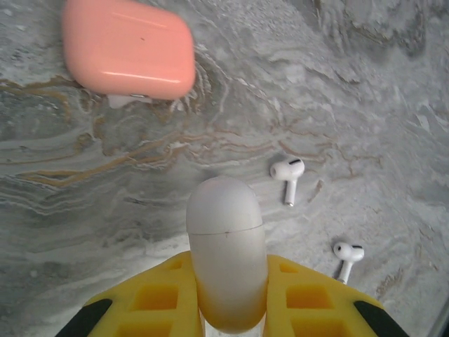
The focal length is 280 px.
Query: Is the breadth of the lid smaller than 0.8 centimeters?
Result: no
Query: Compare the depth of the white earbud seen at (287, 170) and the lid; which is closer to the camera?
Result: the lid
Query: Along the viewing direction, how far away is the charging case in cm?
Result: 12.0 centimeters
